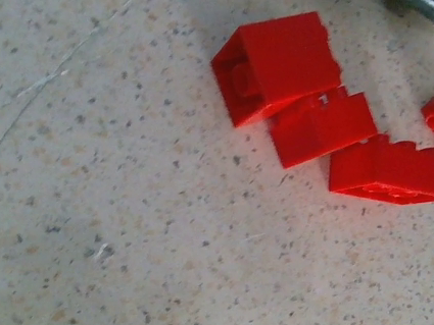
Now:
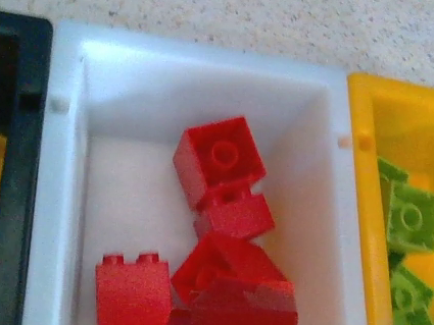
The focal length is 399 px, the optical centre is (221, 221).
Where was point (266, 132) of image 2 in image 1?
out of view
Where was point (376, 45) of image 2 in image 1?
out of view
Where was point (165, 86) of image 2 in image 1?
out of view
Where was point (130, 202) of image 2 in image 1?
out of view
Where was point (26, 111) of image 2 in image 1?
out of view
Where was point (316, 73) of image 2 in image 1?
out of view
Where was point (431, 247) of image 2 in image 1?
out of view
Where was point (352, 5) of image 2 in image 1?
out of view
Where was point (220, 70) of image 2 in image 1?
out of view
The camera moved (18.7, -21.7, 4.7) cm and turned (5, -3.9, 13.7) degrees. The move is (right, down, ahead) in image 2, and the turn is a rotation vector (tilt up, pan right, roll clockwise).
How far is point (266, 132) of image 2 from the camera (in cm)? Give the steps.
Match in image 1: out of view, so can't triangulate
Estimated depth ≈ 20.5 cm
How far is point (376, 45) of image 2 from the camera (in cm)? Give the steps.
Match in image 1: out of view, so can't triangulate
Estimated depth ≈ 29.0 cm
